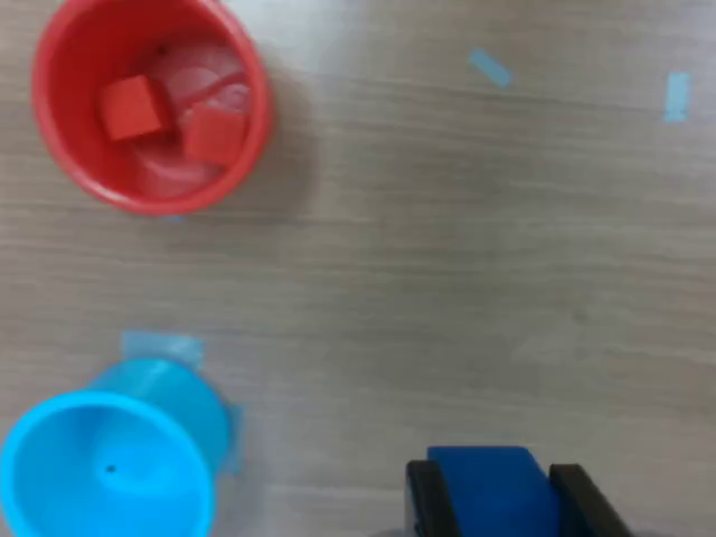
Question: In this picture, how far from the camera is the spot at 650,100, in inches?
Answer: 13.4 inches

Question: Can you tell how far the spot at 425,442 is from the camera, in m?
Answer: 0.383 metres

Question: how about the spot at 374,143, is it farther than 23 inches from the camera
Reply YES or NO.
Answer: NO

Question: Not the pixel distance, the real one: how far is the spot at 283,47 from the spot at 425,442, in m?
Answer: 0.224 metres

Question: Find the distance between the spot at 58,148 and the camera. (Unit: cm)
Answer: 28.1 centimetres

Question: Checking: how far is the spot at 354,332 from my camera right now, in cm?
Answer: 37.2 centimetres

